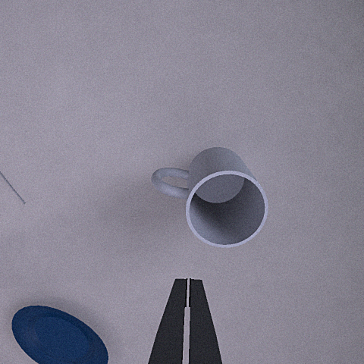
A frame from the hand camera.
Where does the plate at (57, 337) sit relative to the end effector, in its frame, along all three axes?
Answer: Left 236 millimetres; down 293 millimetres; forward 228 millimetres
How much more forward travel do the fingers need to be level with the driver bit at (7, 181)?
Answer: 225 millimetres
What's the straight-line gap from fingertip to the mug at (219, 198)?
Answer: 233 millimetres
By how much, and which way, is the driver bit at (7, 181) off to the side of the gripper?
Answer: Left 253 millimetres
